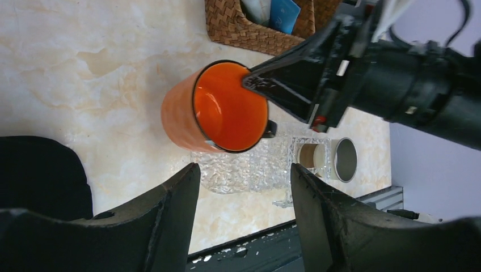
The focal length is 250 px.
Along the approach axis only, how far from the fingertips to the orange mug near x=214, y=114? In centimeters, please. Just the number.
11.8
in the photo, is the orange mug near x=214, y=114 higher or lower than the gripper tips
higher
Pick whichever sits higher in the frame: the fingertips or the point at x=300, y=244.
the fingertips
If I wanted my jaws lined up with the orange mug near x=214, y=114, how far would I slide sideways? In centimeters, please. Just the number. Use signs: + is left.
3.4
